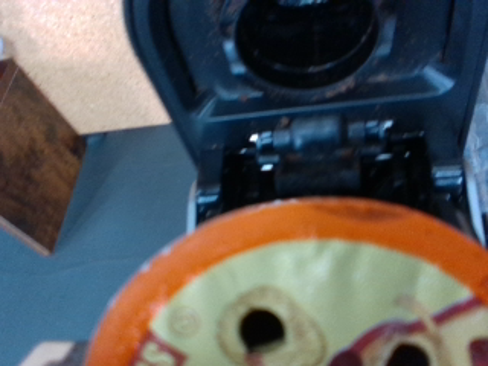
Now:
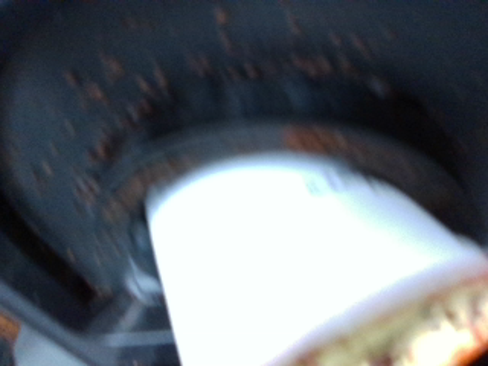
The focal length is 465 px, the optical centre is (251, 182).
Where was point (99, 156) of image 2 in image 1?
out of view
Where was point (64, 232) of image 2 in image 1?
[192, 43]
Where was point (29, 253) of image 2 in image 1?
[174, 54]
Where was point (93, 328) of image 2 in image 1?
[195, 111]
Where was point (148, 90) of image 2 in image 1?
out of view
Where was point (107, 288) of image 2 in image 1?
[203, 88]
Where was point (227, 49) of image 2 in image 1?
out of view
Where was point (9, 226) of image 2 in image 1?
[169, 35]
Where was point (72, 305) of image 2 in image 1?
[187, 93]
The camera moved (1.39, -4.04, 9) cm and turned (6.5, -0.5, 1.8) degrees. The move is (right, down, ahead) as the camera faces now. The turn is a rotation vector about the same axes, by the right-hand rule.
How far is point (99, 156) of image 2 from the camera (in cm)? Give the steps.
In image 1: out of view, so can't triangulate
Depth by eye ≈ 7.1 cm
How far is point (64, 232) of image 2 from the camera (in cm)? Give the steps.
In image 1: (192, 43)
Lens distortion: small
With the camera's turn undone = (192, 43) rotated by (-6.5, 0.5, -1.8) degrees = (194, 101)
Parallax in y = 101 − 232 = -131 px
Pixels from centre = 101 − 182 = -81 px
Depth = (focal length × move down − pixels from centre × move ahead) ÷ parallax = (465 × (-4.04) − (-81) × 9) ÷ (-131) = (-1878.6 − (-729)) ÷ (-131) = -1149.6 ÷ (-131) = 8.8 cm
